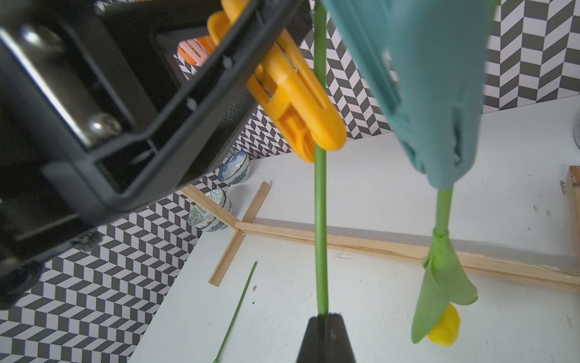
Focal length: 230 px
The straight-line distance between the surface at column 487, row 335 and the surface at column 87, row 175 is 34.9 centimetres.
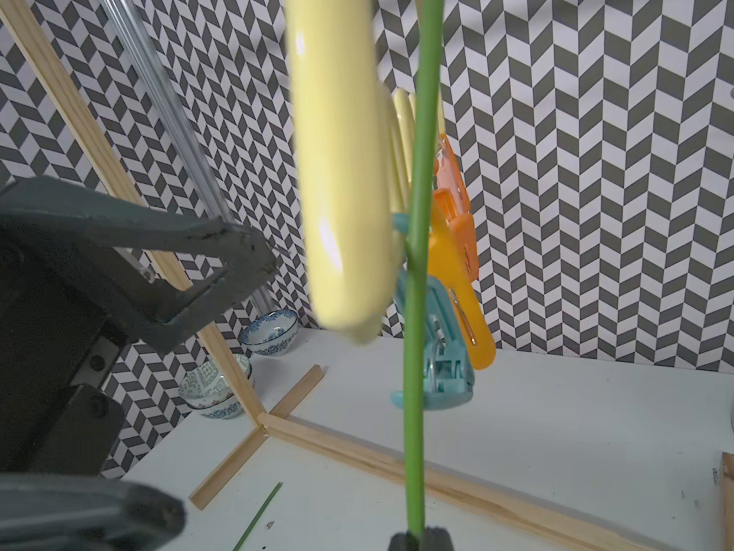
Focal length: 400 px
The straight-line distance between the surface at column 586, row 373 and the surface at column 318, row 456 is 39.4 centimetres.
